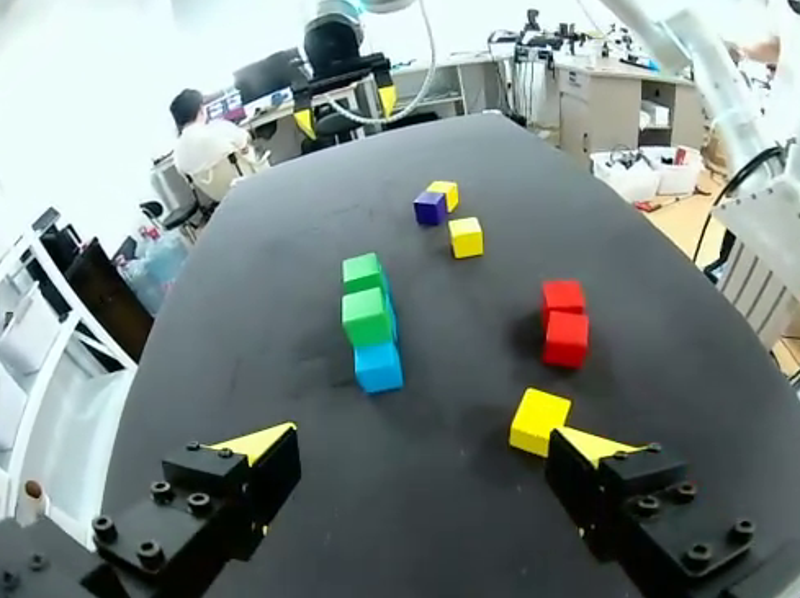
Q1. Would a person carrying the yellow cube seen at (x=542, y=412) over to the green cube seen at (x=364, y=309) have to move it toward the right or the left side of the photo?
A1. left

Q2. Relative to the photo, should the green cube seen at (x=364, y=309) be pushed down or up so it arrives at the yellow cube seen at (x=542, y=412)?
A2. down

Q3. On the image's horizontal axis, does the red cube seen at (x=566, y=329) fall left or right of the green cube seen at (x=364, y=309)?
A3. right

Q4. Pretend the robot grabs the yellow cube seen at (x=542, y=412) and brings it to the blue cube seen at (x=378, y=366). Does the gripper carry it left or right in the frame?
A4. left

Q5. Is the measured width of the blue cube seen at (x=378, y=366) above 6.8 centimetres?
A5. No.

